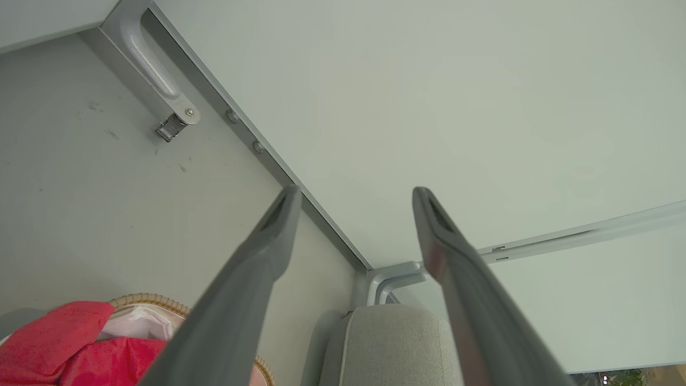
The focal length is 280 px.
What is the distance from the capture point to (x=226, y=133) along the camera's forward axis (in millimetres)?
686

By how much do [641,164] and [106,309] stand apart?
0.923 metres

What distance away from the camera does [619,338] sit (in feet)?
3.193

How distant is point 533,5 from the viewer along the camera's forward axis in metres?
0.405

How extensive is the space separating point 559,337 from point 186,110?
4.680 ft

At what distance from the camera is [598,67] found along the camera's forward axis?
0.442 metres

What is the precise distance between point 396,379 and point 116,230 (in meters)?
0.561

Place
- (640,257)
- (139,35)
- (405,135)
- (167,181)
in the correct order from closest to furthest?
1. (139,35)
2. (167,181)
3. (405,135)
4. (640,257)

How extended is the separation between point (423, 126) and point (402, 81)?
110 mm

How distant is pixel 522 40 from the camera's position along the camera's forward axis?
1.448 feet

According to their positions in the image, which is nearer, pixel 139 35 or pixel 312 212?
pixel 139 35

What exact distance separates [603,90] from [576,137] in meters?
0.100

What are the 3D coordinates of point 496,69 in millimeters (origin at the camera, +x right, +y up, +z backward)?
(279, 225, -481)

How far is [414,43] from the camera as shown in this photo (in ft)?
1.576

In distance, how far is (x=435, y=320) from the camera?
0.632m

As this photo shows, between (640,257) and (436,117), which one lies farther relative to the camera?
(640,257)

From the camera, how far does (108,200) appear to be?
1.433 ft

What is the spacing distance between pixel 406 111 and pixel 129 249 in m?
0.556

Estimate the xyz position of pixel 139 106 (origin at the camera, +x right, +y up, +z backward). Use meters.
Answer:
(-0.387, 0.165, -0.516)

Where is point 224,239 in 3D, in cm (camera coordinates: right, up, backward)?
(-25.1, -9.7, -59.8)

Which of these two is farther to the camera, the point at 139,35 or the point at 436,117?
the point at 436,117

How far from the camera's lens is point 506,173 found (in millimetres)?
626

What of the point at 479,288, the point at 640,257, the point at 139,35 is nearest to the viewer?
the point at 479,288
